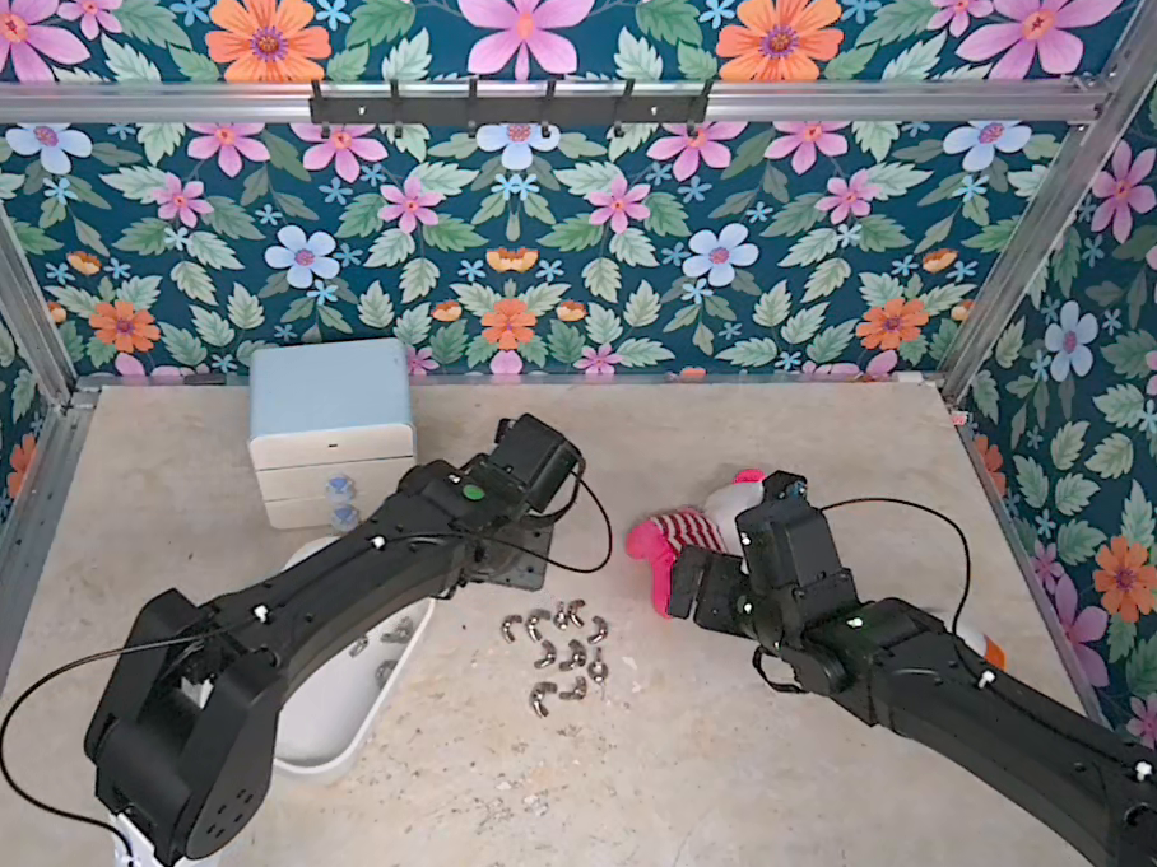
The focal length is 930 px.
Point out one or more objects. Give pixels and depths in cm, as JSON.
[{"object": "black hook rail", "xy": [470, 107], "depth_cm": 93.7}]
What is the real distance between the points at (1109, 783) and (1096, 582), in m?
0.644
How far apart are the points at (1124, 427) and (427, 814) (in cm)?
80.9
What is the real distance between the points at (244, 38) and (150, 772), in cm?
71.6
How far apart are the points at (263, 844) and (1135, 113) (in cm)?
111.4
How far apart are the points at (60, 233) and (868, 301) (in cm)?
98.6
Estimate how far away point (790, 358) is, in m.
1.245
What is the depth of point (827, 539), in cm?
67.9
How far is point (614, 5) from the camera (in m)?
0.890
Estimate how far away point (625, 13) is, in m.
0.896
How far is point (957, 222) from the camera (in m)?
1.087
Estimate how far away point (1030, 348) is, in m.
1.115
